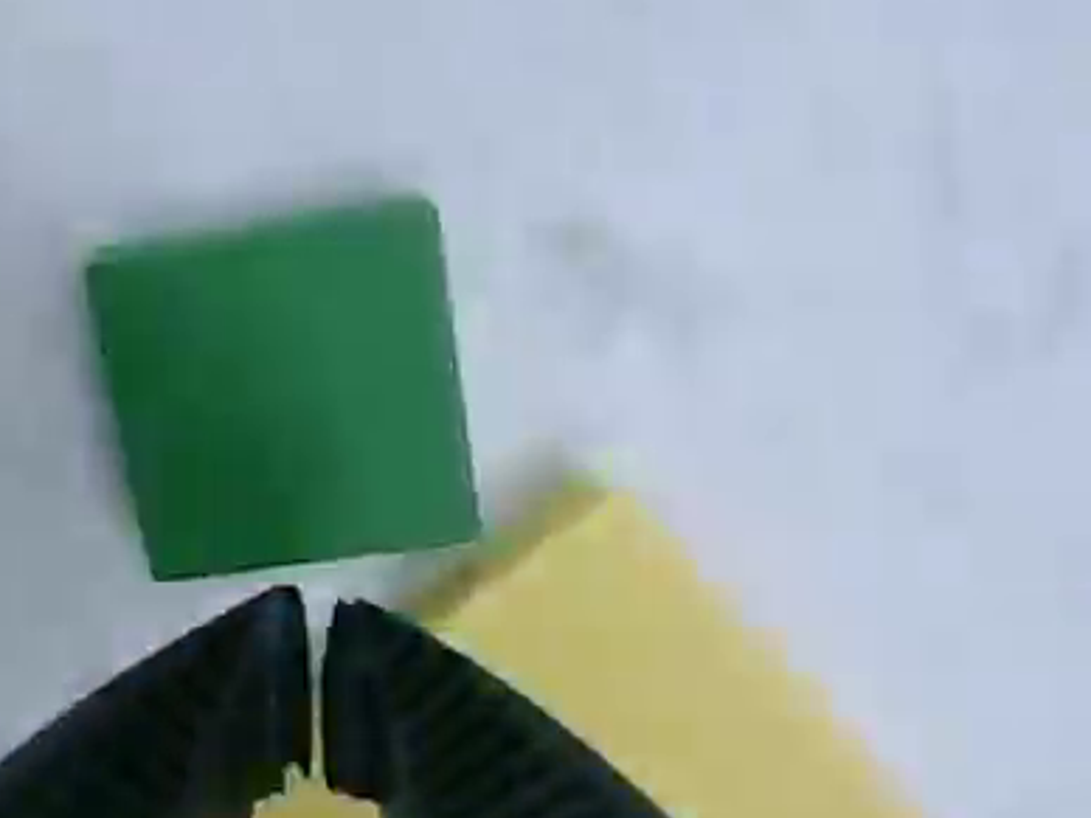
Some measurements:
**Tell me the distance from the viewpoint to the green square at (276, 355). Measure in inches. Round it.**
The distance between the lens and the green square at (276, 355) is 5 in.

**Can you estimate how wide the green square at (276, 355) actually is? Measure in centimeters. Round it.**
The green square at (276, 355) has a width of 4 cm.

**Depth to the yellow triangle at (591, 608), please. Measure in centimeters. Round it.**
The z-distance from the camera to the yellow triangle at (591, 608) is 14 cm.

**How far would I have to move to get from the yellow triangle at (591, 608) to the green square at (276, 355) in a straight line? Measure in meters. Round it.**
The distance of the yellow triangle at (591, 608) from the green square at (276, 355) is about 0.05 m.

